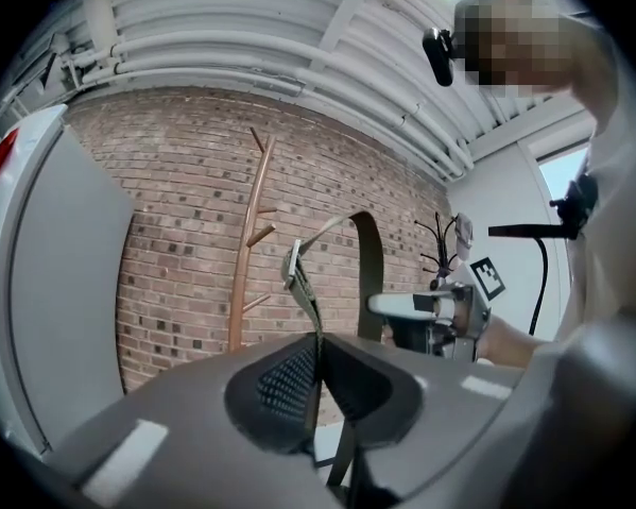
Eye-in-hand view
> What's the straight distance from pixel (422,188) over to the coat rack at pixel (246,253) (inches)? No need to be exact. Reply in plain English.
In the real scene, pixel (422,188) and the coat rack at pixel (246,253) are separated by 68 inches, point to point.
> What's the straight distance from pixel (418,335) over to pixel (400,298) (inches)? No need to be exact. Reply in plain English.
In the real scene, pixel (418,335) and pixel (400,298) are separated by 3 inches, point to point.
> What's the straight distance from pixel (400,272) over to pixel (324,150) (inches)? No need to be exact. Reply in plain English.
In the real scene, pixel (400,272) and pixel (324,150) are separated by 40 inches, point to point.
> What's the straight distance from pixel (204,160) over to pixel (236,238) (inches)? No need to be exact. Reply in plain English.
In the real scene, pixel (204,160) and pixel (236,238) are separated by 19 inches, point to point.
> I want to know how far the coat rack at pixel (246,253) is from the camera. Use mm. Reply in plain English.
The estimated depth of the coat rack at pixel (246,253) from the camera is 396 millimeters.
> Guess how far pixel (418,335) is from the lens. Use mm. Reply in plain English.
The range from the camera to pixel (418,335) is 176 millimeters.
